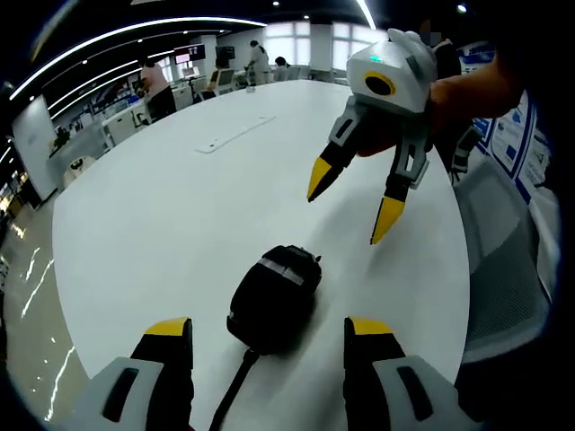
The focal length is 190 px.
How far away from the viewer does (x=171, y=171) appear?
358 millimetres

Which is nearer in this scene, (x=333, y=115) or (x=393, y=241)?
(x=393, y=241)

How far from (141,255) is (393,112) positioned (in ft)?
1.158

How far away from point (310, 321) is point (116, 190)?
1.594ft

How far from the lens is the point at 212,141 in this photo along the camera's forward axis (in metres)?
0.443

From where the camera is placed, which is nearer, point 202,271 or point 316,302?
point 316,302

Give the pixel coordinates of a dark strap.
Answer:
(235, 389)

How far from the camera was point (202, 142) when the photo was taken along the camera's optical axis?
0.444 meters

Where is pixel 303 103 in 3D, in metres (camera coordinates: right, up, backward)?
(0.117, 0.539, -0.702)

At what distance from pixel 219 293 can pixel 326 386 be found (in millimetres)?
151

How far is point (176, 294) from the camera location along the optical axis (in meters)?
0.191

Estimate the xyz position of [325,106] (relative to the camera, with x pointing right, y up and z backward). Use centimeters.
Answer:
(21.3, 52.1, -68.5)

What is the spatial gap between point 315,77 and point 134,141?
17.905ft

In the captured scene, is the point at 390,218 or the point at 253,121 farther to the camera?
the point at 253,121

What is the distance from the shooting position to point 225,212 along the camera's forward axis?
0.898 feet

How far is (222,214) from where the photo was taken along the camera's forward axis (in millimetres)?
272

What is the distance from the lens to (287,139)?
433mm

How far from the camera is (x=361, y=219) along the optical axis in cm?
26.2
